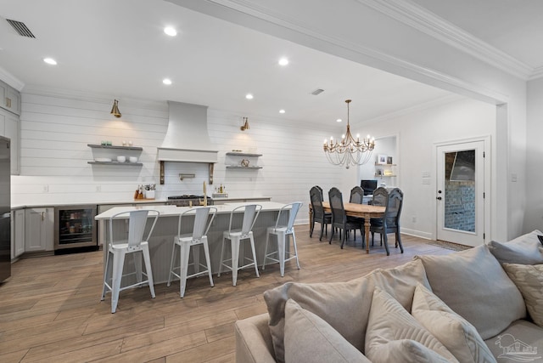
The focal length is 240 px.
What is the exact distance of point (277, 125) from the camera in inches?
260

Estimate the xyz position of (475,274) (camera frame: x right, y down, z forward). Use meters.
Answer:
(1.18, 0.54, 1.40)

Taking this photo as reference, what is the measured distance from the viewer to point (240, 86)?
434 centimetres

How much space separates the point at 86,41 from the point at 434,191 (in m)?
6.37

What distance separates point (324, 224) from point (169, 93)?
170 inches

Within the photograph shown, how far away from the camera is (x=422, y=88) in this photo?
441cm

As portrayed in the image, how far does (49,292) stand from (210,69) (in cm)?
352

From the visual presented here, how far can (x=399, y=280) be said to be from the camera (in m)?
1.18

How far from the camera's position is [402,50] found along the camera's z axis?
2.40 meters

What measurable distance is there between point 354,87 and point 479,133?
8.25 ft

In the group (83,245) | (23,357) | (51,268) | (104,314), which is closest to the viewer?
(23,357)

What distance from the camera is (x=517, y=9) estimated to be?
91.8 inches

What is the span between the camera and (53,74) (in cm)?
388

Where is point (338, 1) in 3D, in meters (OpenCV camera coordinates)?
(0.56, -1.52, 2.04)

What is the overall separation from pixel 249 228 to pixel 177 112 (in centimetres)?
340

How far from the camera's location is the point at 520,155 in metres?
3.53

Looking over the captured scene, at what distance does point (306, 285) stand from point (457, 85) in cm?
314

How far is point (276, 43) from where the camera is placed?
294cm

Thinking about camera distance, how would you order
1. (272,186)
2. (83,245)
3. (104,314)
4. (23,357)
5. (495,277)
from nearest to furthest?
(495,277), (23,357), (104,314), (83,245), (272,186)

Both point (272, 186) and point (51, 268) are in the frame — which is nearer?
point (51, 268)

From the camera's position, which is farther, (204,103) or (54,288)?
(204,103)

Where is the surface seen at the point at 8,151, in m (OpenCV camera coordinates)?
(-3.34, -0.38, 3.07)

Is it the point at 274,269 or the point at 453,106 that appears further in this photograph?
the point at 453,106
